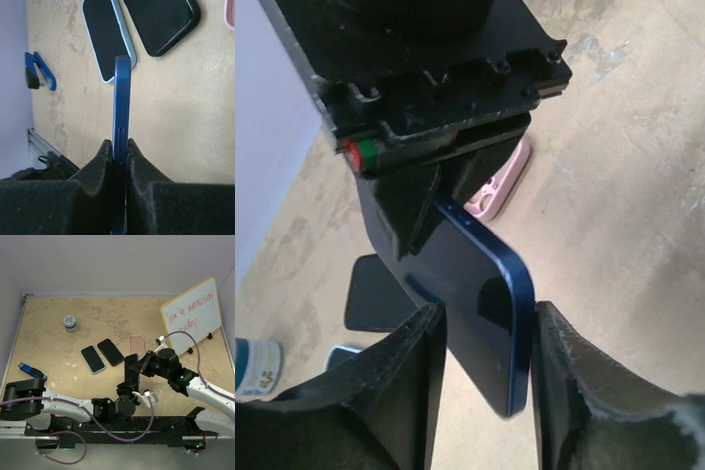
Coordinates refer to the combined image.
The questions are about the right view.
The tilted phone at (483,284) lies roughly 1.7 cm from the fingertips.
